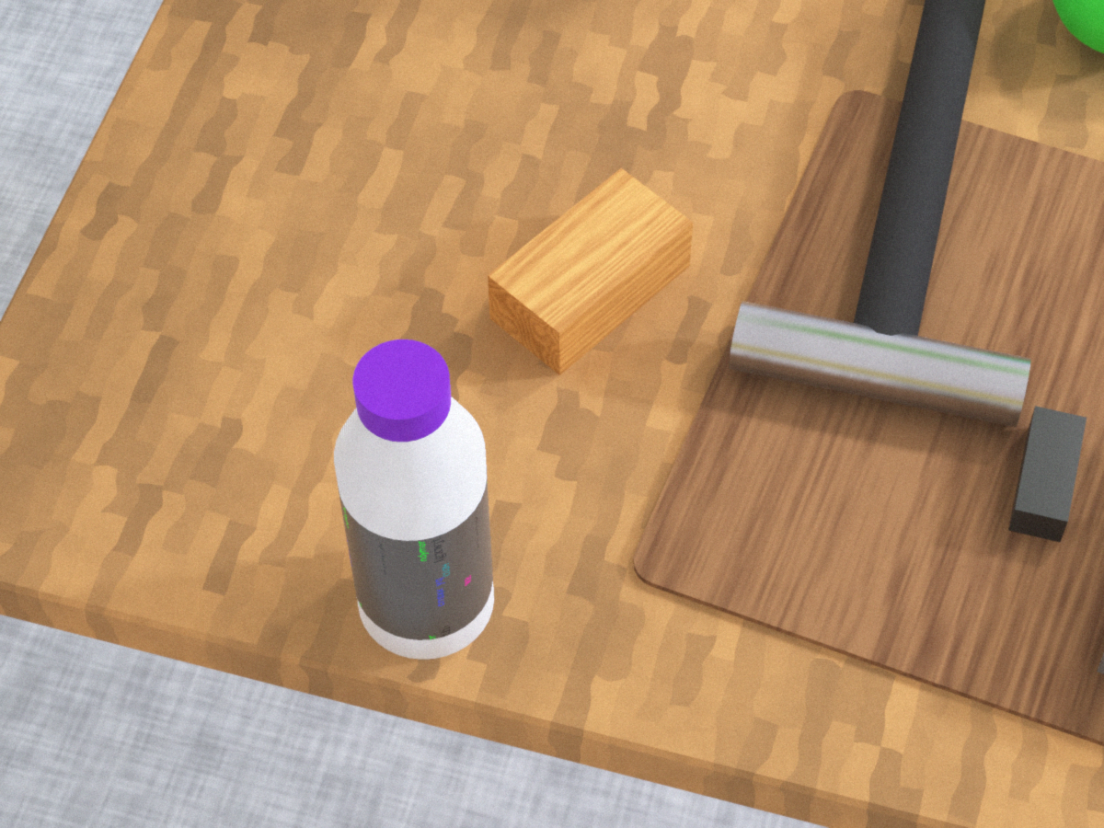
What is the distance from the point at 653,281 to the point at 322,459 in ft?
0.484

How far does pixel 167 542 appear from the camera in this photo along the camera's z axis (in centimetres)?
83.5

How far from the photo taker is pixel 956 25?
93.3 cm

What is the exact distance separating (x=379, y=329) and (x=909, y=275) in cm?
20.7

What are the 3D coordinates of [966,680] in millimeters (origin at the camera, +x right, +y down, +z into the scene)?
(146, 94, 798)

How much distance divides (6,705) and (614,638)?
980 millimetres

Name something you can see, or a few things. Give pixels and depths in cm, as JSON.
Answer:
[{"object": "bottle", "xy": [415, 504], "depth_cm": 72.1}, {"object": "block", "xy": [590, 270], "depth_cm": 86.6}]

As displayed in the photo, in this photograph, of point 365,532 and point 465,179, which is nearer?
point 365,532

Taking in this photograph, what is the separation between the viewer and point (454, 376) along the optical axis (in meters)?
0.874

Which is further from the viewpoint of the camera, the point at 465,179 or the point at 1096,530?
the point at 465,179

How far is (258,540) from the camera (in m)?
0.835

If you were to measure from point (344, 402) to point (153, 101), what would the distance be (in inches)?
6.91

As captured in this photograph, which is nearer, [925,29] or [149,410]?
[149,410]

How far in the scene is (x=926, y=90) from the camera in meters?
0.915

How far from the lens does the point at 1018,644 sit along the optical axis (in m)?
0.806

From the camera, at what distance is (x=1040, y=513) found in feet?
2.683

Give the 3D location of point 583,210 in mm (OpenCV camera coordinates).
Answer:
(12, -80, 882)

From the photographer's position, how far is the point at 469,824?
162.8 centimetres
